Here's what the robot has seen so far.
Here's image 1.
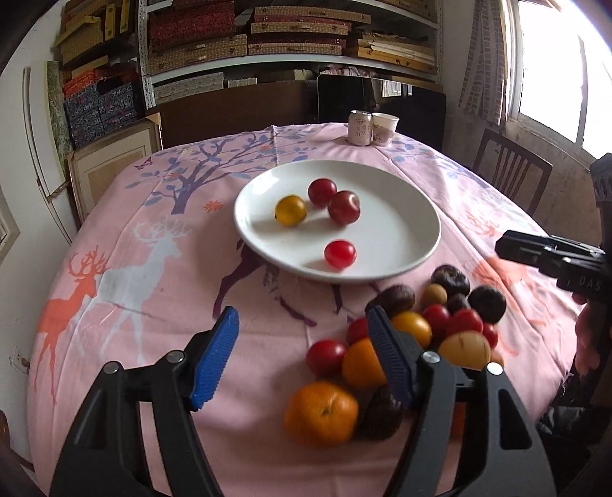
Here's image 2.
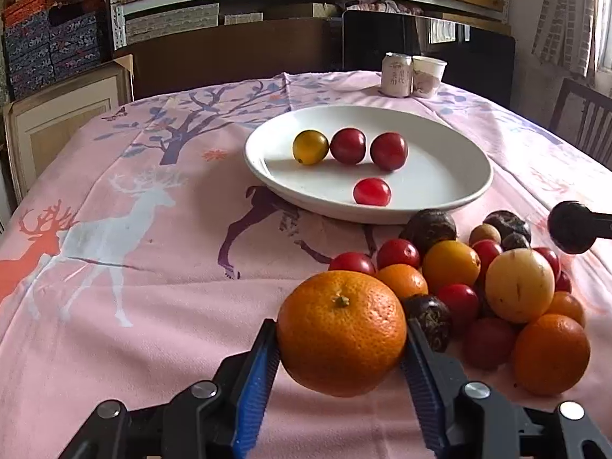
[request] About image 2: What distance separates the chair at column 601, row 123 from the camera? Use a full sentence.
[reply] The camera is separated from the chair at column 601, row 123 by 0.736 meters.
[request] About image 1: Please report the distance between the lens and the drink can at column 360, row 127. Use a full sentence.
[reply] The drink can at column 360, row 127 sits 0.531 meters from the camera.
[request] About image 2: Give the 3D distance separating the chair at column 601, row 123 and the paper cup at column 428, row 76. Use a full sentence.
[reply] The Euclidean distance from the chair at column 601, row 123 to the paper cup at column 428, row 76 measures 0.653 meters.
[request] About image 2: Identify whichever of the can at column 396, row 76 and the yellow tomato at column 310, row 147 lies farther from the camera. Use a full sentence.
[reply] Between the can at column 396, row 76 and the yellow tomato at column 310, row 147, the more distant from the lens is the can.
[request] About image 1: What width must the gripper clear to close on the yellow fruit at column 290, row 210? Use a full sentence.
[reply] The real-world width of the yellow fruit at column 290, row 210 is close to 0.038 meters.
